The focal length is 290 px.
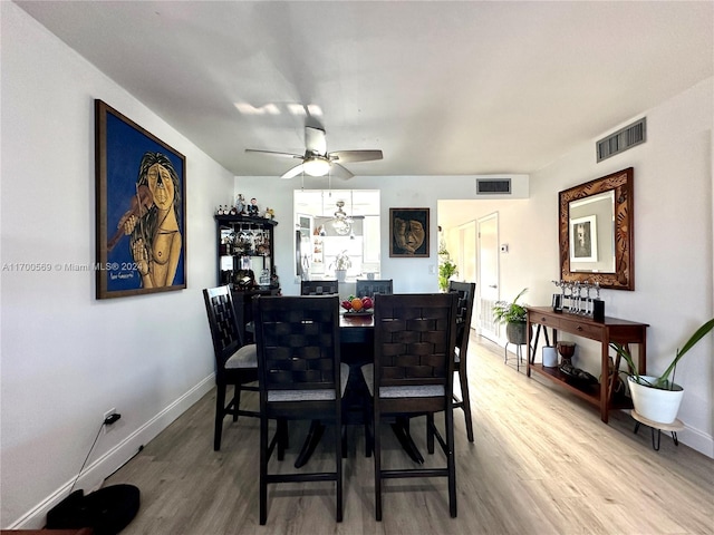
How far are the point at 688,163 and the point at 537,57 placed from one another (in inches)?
60.4

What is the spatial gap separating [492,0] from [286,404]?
7.31ft

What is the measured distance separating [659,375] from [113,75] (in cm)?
459

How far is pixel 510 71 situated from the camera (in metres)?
1.89

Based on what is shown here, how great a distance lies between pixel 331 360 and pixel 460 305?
1.33 metres

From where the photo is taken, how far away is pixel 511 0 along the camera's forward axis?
137 cm

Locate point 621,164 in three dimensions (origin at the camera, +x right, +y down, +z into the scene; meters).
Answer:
(2.45, -0.95, 2.70)

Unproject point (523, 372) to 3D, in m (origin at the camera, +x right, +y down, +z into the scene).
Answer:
(2.07, 1.31, 3.62)

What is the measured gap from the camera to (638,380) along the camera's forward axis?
222 centimetres

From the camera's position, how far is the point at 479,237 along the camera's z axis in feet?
18.0

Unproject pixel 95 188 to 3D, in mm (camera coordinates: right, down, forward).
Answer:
(-1627, -489, 1817)

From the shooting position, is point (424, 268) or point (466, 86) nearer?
point (466, 86)

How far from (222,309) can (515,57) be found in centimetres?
266

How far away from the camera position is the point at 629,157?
2625 millimetres

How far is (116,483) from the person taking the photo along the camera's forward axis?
72.2 inches

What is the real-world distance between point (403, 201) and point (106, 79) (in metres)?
3.30

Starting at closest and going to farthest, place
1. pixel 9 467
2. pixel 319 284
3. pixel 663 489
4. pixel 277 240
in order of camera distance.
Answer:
pixel 9 467 → pixel 663 489 → pixel 319 284 → pixel 277 240

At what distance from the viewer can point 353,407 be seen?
2115 millimetres

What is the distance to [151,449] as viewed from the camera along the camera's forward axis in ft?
7.12

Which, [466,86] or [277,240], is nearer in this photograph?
[466,86]

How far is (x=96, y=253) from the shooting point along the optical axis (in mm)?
1831

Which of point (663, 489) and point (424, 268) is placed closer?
point (663, 489)

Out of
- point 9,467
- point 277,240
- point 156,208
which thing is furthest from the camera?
point 277,240
